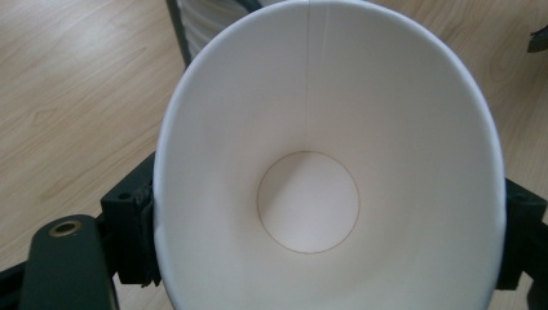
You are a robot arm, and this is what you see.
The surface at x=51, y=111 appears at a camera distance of 8.7 inches.
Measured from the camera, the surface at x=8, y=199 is 7.5 inches away.
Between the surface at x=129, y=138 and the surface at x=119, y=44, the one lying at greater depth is the surface at x=119, y=44.
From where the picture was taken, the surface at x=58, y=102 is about 8.9 inches away.
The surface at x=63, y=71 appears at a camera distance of 9.4 inches.
